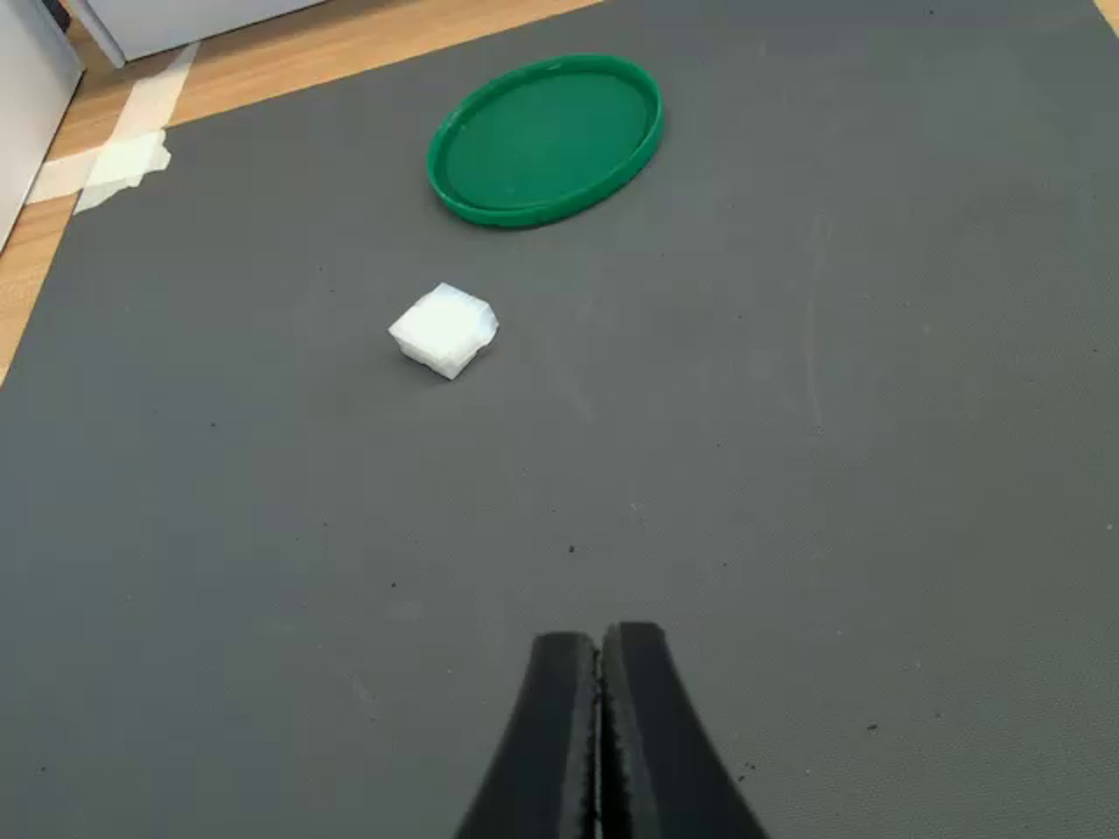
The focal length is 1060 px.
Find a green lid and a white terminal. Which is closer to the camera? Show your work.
Green lid: at (544, 138), depth ≈ 37.6 cm
White terminal: at (443, 331), depth ≈ 31.7 cm
Depths: 31.7 < 37.6
Closer to the camera: white terminal
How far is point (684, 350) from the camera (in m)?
0.298
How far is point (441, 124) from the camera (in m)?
0.388
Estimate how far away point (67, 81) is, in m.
0.528
